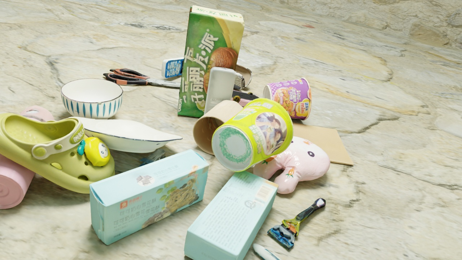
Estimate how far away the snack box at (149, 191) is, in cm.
48.9
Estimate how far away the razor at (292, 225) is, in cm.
54.2
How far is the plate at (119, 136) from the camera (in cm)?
59.8
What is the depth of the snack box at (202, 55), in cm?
73.8
